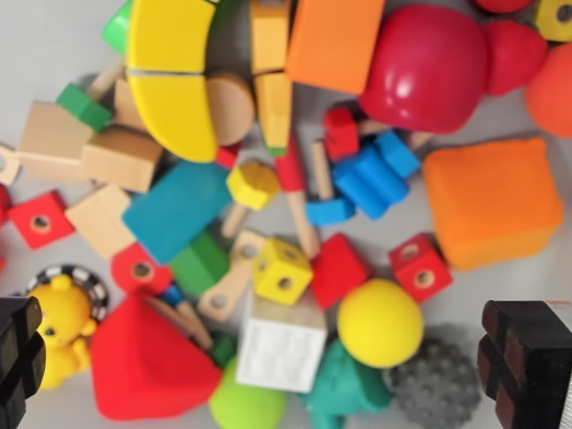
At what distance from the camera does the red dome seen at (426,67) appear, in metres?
0.310 m

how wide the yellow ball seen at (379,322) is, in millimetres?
62 mm

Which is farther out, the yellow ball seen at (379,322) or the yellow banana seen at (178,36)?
The yellow ball

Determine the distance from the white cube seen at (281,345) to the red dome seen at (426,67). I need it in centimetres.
21.6 cm

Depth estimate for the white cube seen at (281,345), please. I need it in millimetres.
392 mm

